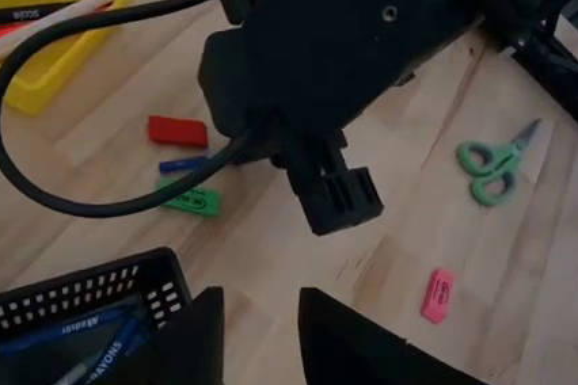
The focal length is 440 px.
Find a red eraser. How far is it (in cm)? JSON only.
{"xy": [172, 130], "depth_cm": 34.3}
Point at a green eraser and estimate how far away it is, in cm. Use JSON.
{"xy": [196, 202], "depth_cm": 33.3}
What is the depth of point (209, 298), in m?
0.10
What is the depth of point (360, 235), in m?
0.39
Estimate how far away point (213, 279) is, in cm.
32.6
